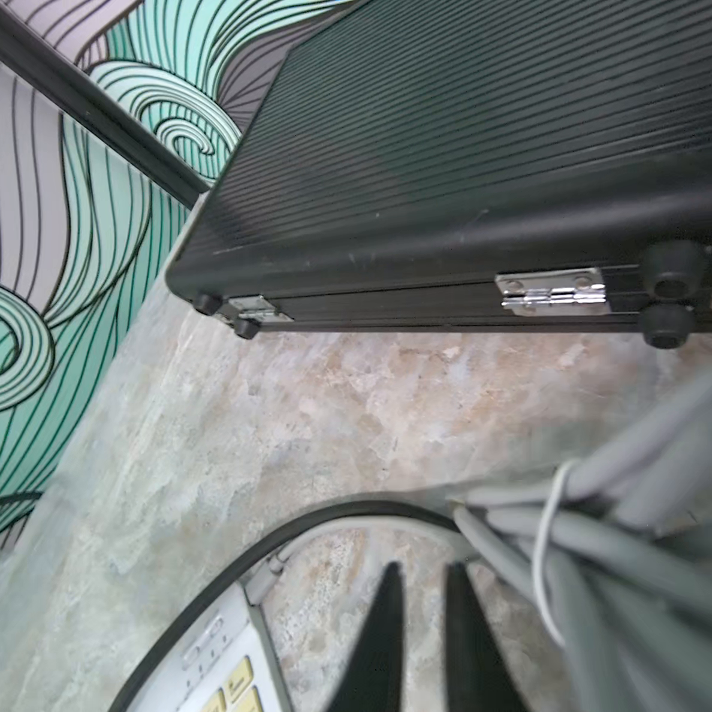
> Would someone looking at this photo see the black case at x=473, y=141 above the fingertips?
Yes.
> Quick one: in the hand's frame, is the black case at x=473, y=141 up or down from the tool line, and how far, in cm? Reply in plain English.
The up/down offset of the black case at x=473, y=141 from the tool axis, in gripper coordinates, is 8.7cm up.
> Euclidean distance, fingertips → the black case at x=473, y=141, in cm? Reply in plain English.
The fingertips are 13.3cm from the black case at x=473, y=141.
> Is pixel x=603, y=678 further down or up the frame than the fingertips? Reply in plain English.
Pixel x=603, y=678 is further down in the frame.
